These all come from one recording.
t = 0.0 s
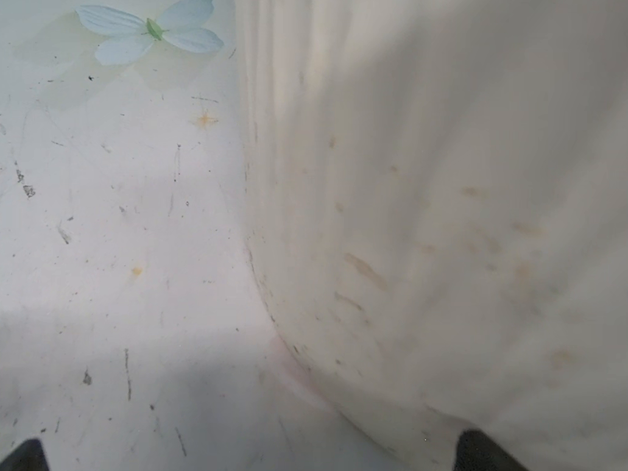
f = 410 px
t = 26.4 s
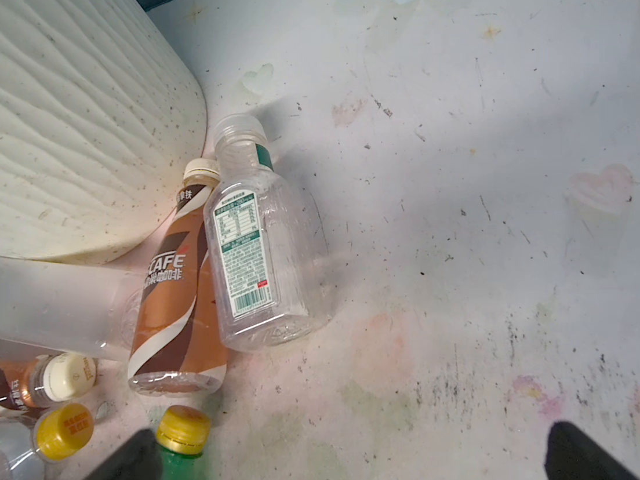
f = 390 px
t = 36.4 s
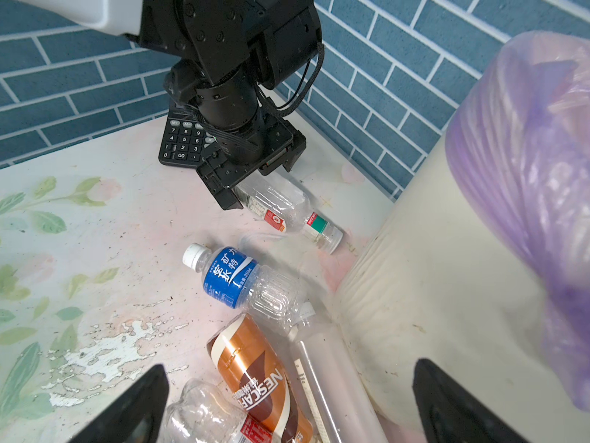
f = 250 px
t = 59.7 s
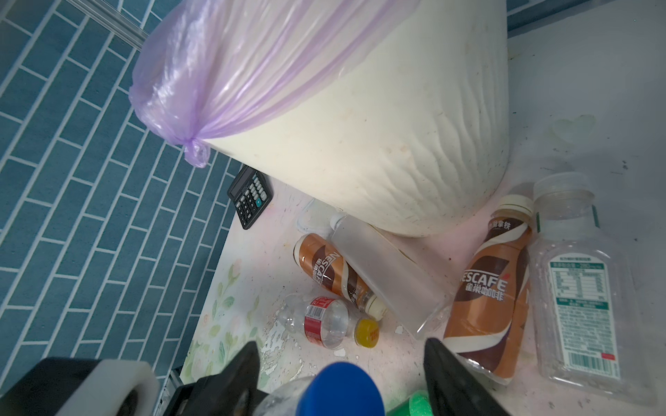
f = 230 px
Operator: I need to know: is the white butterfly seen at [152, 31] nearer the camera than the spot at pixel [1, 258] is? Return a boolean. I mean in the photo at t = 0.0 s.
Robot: false
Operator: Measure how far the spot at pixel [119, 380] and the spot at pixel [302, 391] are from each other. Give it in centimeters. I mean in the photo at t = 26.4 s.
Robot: 15.5 centimeters
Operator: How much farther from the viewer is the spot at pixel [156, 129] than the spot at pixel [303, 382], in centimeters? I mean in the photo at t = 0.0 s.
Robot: 6.6 centimeters
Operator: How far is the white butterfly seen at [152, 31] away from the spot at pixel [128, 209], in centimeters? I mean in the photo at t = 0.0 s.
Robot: 16.3 centimeters
